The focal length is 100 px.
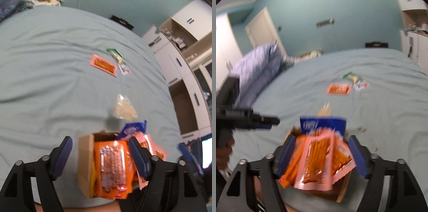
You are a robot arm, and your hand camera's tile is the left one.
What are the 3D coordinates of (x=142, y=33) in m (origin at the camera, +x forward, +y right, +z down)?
(1.519, 0.737, -1.454)

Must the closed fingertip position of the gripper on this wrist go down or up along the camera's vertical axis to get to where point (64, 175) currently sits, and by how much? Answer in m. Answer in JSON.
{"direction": "down", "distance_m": 0.111}

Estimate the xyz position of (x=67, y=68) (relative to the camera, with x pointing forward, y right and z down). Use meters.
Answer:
(0.278, -0.115, -0.117)

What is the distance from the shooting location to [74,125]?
229 millimetres

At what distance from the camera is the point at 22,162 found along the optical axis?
57mm

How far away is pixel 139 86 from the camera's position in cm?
43.5

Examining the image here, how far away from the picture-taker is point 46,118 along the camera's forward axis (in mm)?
199

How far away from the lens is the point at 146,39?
1494 millimetres

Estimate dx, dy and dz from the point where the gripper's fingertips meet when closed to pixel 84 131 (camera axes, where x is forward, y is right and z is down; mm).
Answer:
(109, -46, 21)

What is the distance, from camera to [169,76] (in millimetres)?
1105

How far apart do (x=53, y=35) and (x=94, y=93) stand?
0.31 m

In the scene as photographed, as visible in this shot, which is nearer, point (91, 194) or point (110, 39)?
point (91, 194)

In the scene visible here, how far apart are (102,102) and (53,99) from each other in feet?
0.45

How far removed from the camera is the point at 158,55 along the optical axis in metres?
1.25

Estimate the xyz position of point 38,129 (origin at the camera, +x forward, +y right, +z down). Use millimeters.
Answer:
(181, -149, 49)

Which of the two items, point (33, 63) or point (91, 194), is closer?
point (91, 194)

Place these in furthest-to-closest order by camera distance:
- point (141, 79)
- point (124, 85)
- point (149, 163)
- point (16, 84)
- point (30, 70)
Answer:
point (141, 79) → point (124, 85) → point (30, 70) → point (16, 84) → point (149, 163)

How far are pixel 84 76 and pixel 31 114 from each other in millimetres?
190

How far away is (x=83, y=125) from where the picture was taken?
241mm

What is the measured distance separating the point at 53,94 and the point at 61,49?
18.7 centimetres

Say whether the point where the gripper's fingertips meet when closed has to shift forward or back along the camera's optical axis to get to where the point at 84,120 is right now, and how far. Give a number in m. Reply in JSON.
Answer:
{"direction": "forward", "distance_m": 0.119}

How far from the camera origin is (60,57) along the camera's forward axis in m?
0.28

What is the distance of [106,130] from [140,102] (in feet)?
0.66

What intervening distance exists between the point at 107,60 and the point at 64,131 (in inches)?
12.67

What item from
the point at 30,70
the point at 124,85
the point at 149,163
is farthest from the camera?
the point at 124,85

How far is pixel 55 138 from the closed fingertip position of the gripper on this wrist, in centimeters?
12.8

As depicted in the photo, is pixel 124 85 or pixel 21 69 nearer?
pixel 21 69
